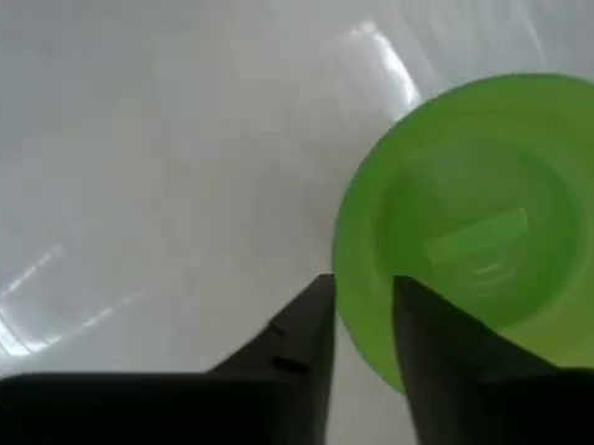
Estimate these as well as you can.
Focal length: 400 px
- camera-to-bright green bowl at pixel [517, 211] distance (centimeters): 17
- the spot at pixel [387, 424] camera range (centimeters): 20
